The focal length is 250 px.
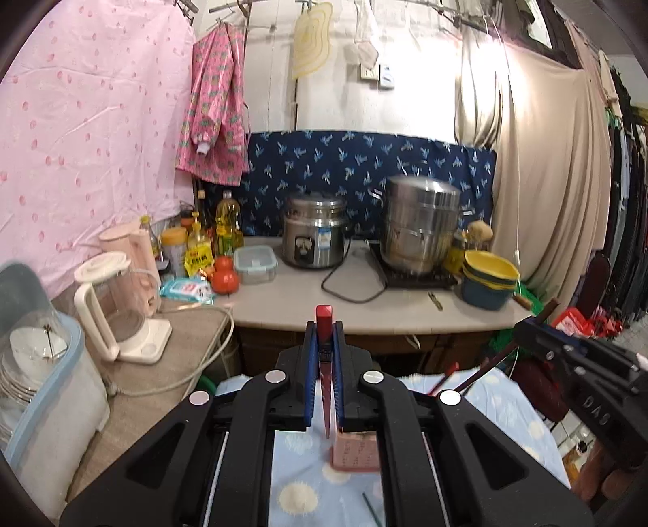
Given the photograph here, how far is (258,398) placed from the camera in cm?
6.4

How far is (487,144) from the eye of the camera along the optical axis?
94.7 centimetres

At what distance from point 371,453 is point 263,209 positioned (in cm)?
108.3

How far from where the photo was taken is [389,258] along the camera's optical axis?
2.842 ft

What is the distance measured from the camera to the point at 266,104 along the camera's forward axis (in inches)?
39.43

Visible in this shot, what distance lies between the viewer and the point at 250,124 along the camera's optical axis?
103.8 cm

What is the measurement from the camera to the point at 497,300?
2.267 ft

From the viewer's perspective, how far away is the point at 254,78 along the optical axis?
3.082 feet

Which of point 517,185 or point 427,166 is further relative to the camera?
point 427,166

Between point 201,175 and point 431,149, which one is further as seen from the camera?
point 431,149

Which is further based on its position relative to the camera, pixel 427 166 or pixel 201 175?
pixel 427 166

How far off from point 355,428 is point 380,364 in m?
1.132

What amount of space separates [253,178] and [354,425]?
1148 millimetres

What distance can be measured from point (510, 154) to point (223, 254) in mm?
1273

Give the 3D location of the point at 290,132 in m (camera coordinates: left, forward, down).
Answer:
(0.145, 0.965, -0.562)

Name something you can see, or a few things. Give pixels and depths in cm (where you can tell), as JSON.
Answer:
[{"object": "kettle", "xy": [118, 308], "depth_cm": 43.9}, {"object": "blue spotted cloth", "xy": [506, 410], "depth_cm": 36.9}, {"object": "dish bin", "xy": [41, 365]}, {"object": "red chopstick", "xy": [325, 324]}, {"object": "pink utensil holder", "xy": [354, 452], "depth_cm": 28.4}]

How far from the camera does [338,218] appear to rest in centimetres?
88.7

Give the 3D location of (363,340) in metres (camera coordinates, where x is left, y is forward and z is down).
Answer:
(-0.123, 0.751, 0.243)
